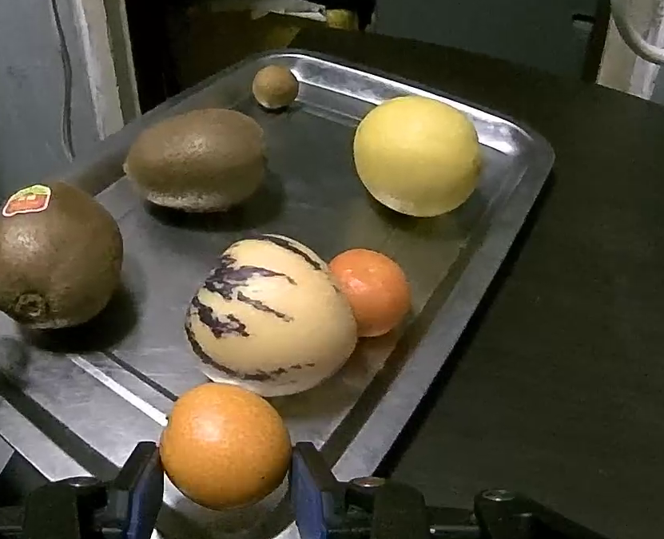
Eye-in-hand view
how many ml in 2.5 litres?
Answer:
2500 ml
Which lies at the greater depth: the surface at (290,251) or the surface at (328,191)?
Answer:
surface at (328,191)
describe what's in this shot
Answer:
Several fruits, including kiwis, orange citrus, a yellow fruit and a cream one with purple stripes, sit on a shiny metal tray on a dark table, with gripper fingers at the bottom.
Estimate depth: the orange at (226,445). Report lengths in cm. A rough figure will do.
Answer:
13
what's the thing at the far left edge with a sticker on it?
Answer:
It's a brown kiwi, partly cut off by the edge of the frame.
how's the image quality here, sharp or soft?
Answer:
It's a bit soft and grainy, but the main objects are still easy to make out.
